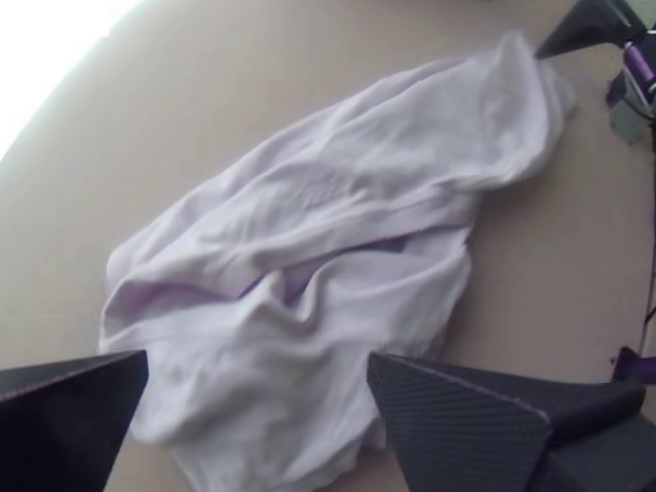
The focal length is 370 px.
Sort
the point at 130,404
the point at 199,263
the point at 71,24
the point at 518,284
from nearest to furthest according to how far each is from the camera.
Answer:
the point at 130,404 < the point at 199,263 < the point at 518,284 < the point at 71,24

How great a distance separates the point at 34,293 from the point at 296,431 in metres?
0.276

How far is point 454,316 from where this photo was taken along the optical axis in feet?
0.971

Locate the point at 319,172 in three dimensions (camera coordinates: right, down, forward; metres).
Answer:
(-0.006, -0.057, 0.289)

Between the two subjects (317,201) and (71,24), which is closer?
(317,201)

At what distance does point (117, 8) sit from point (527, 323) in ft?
2.080

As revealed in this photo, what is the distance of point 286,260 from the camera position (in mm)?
256

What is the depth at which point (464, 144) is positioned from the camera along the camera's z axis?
0.328m

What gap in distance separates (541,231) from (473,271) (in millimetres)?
95

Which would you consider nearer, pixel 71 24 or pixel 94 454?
pixel 94 454

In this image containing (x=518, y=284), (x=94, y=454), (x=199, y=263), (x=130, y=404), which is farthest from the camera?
(x=518, y=284)

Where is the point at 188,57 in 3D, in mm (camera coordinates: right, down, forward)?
(-147, -216, 362)

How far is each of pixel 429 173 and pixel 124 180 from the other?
275 mm

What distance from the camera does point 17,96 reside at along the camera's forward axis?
344 millimetres

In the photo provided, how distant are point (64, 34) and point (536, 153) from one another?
24.60 inches

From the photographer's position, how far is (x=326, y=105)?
0.349 m

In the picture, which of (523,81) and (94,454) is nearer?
(94,454)

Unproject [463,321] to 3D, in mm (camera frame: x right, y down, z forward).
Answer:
(115, 61, 295)

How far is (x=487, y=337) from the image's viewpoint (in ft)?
0.960

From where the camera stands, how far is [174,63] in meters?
0.359

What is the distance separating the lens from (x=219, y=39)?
0.372m

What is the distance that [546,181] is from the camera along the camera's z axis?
1.133 feet

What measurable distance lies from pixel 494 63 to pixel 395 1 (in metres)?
0.150
